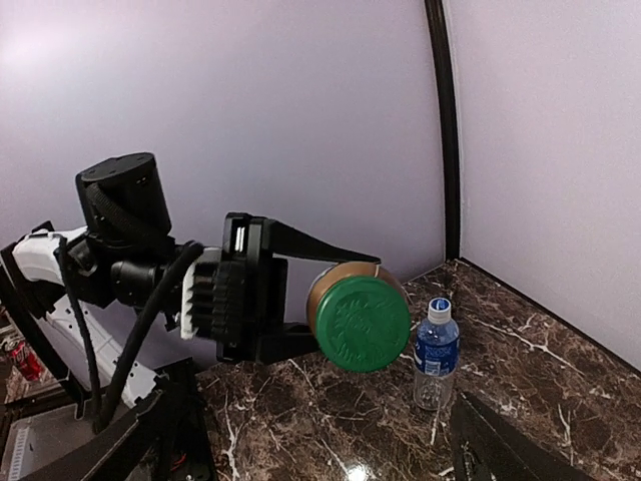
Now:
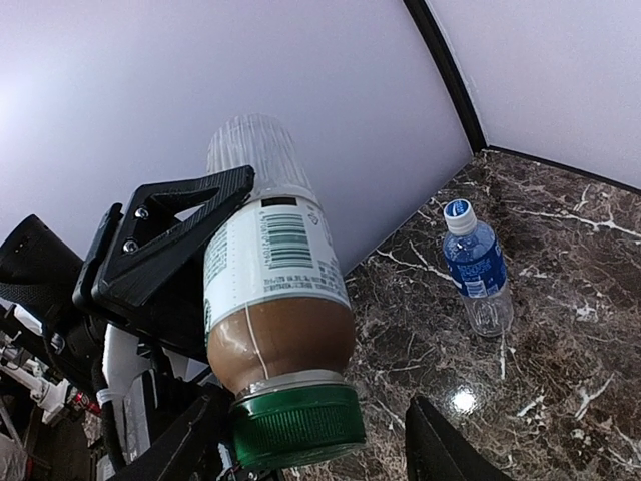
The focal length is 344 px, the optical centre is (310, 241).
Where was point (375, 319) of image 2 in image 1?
[331, 372]
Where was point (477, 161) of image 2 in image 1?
[448, 267]
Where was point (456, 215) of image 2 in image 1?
[438, 309]
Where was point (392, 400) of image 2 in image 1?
[334, 441]
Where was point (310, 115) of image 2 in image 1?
[333, 185]
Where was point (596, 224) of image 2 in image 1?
[532, 345]
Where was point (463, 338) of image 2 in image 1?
[404, 406]
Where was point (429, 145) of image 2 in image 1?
[413, 242]
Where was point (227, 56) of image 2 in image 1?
[289, 109]
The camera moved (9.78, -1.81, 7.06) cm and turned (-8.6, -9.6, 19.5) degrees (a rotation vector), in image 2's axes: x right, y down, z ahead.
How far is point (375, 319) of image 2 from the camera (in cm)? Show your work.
In image 1: (331, 372)
Lens distortion: too large to triangulate
Estimated depth ≈ 55.1 cm
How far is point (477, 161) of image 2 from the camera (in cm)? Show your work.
In image 1: (448, 267)
Lens distortion: too large to triangulate
Estimated depth ≈ 67.6 cm
